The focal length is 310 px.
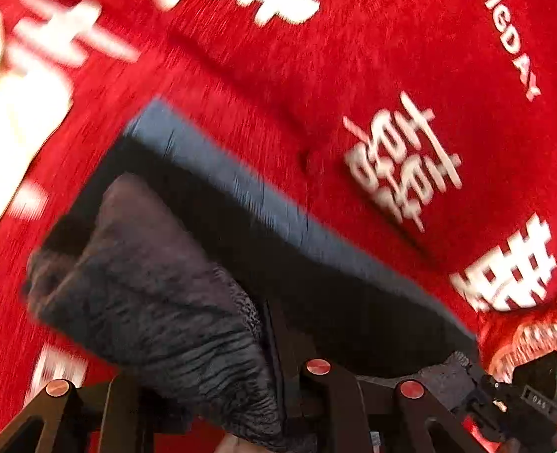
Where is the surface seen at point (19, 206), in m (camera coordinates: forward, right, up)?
(0.157, -0.177, 0.015)

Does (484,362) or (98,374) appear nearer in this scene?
(98,374)

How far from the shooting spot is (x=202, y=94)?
0.30 metres

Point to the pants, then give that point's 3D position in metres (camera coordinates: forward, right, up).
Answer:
(283, 257), at (0.305, 0.005, -0.031)

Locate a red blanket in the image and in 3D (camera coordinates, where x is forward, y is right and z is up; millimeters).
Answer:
[358,53], at (265, 84, 170)

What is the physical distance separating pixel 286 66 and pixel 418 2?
162 millimetres

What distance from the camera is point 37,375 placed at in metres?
0.14

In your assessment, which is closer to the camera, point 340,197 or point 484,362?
point 340,197

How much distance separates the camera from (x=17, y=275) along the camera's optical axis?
148 mm

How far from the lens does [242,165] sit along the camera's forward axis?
1.002 ft

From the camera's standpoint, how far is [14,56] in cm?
16.8

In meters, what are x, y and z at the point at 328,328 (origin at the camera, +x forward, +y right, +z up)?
(0.316, 0.056, -0.109)

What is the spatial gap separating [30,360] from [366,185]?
1.290ft

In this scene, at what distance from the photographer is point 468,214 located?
418 millimetres

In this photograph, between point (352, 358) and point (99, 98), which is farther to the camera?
point (352, 358)

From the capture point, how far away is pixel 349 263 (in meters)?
0.37

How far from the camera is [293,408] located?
6.7cm

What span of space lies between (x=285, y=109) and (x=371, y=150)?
117 millimetres

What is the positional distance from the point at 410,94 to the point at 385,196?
13.9 cm
